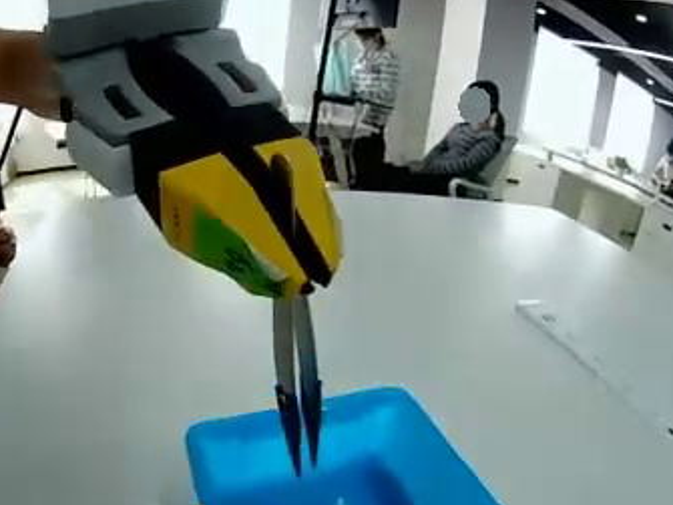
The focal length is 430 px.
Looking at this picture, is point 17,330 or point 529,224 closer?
point 17,330

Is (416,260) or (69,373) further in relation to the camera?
(416,260)

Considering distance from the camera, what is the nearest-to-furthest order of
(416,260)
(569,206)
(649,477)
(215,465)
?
1. (215,465)
2. (649,477)
3. (416,260)
4. (569,206)

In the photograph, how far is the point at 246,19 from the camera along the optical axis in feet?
11.620

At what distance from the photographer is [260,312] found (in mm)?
376

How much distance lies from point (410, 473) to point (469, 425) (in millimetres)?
88

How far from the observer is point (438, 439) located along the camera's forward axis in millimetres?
191

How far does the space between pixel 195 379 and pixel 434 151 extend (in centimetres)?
238.3

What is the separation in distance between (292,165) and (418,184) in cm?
233.0

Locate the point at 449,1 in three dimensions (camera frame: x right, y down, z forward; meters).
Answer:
(1.224, -2.811, 3.977)

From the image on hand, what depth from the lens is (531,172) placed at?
124.66 inches

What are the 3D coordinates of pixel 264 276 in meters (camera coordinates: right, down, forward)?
(-0.019, 0.006, 0.110)

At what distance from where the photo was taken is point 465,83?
395.4 cm

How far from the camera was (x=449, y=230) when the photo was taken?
0.703m

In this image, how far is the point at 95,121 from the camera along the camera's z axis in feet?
0.378

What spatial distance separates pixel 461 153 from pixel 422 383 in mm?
2175

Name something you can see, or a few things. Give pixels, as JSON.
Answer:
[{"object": "tweezers", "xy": [294, 365]}]

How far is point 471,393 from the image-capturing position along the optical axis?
308 millimetres
